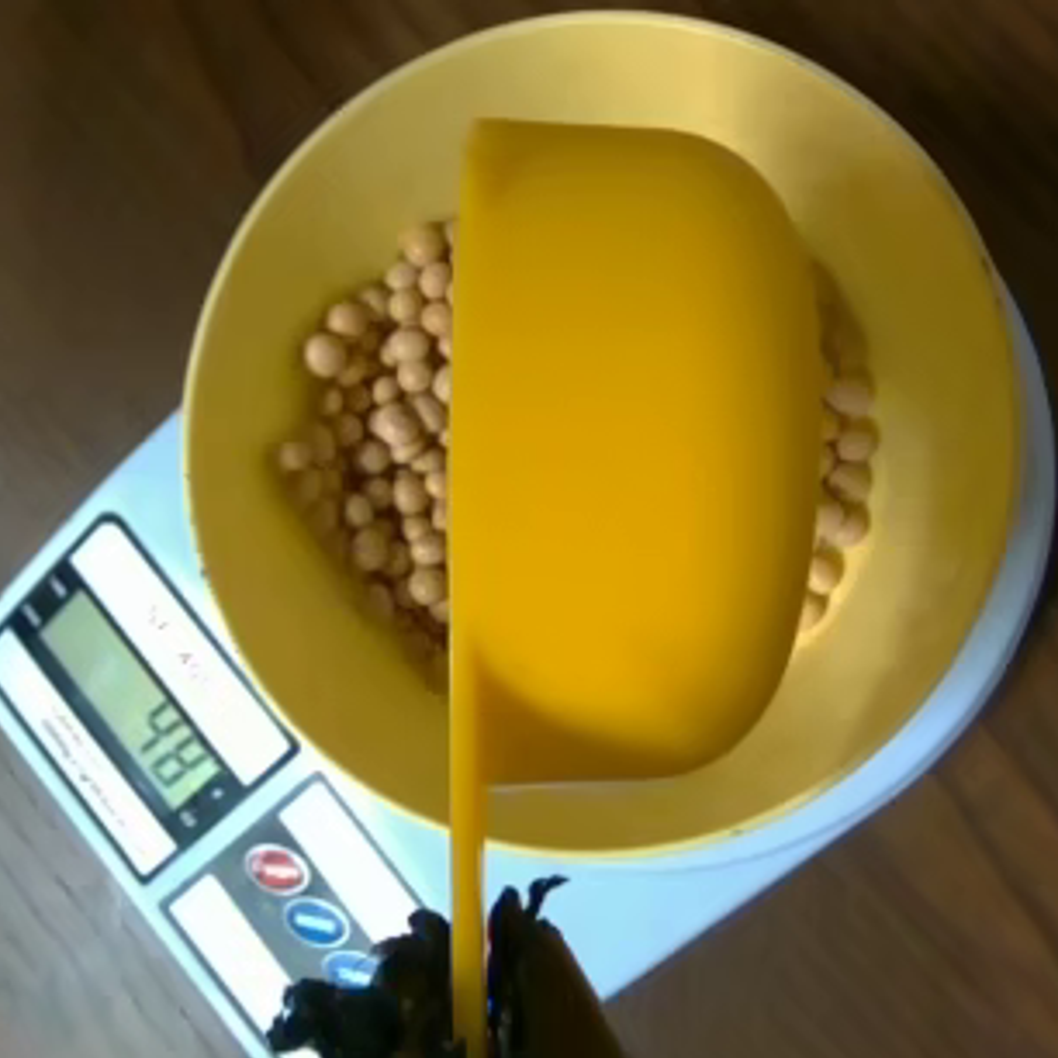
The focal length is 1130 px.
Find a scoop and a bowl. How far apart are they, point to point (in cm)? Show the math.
Scoop: pixel (634, 499), depth ≈ 8.6 cm
Bowl: pixel (586, 67), depth ≈ 15.8 cm
Offset across the image ≈ 6.9 cm
Depth offset = 15.8 − 8.6 = 7.2 cm
Straight-line distance = √(offset across the image² + depth offset²) = √(6.9² + 7.2²) = 10.0 cm
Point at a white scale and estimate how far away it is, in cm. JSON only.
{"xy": [271, 869], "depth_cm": 24.5}
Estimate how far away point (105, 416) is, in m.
0.266
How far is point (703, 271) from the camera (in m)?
0.087
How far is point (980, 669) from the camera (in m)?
0.189
